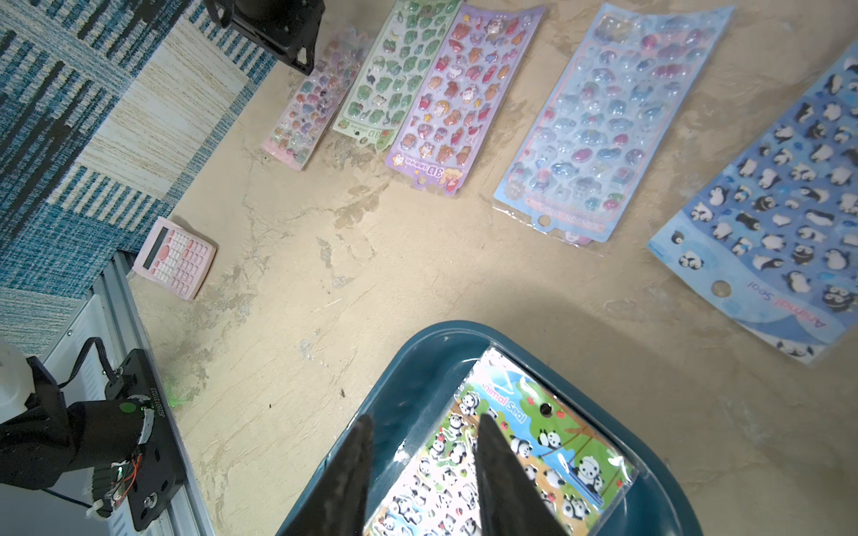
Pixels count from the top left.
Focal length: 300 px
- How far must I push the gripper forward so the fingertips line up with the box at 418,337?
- about 9.0 cm
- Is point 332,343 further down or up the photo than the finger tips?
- up
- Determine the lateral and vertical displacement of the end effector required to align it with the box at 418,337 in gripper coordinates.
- left by 0.4 cm, down by 3.5 cm
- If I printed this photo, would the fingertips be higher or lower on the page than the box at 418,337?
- lower
